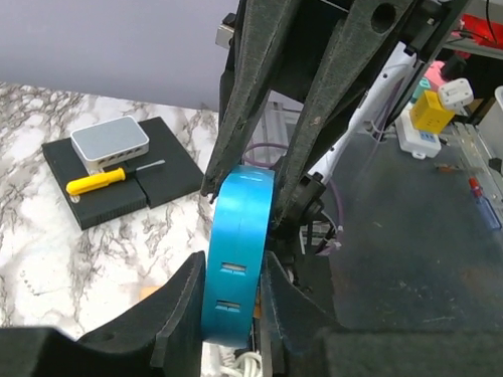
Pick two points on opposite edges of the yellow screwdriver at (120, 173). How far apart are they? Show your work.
Physical size: about 15.1 cm
Edge pixels: (67, 190), (164, 160)
Size in the image = sqrt((164 - 67)^2 + (190 - 160)^2) = 102 px
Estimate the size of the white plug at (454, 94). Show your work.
Physical size: about 5.6 cm
Edge pixels: (449, 82), (461, 107)
Size in the image = sqrt((461 - 449)^2 + (107 - 82)^2) = 28 px
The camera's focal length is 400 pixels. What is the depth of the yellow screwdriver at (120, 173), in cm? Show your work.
Distance from the camera = focal length * physical size / size in the image = 400 * 15.1 / 102 = 59.2 cm
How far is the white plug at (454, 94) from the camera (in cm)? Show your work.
Distance from the camera = focal length * physical size / size in the image = 400 * 5.6 / 28 = 80.0 cm
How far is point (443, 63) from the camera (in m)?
0.98
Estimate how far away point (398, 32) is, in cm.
14.0
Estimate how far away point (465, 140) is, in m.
0.92
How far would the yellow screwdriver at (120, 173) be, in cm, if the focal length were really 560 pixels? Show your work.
Distance from the camera = focal length * physical size / size in the image = 560 * 15.1 / 102 = 82.9 cm
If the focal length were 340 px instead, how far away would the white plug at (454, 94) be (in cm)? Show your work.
Distance from the camera = focal length * physical size / size in the image = 340 * 5.6 / 28 = 68.0 cm
